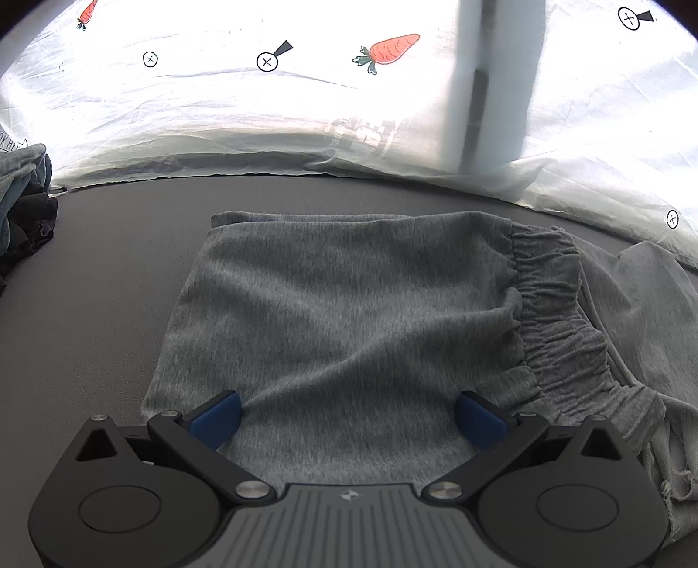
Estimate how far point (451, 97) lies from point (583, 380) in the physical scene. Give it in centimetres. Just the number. 29.3
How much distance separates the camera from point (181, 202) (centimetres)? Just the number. 31.8
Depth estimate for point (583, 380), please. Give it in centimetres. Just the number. 12.7
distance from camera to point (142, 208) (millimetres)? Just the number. 317
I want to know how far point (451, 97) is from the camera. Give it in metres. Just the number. 0.267
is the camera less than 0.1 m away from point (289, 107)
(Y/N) N
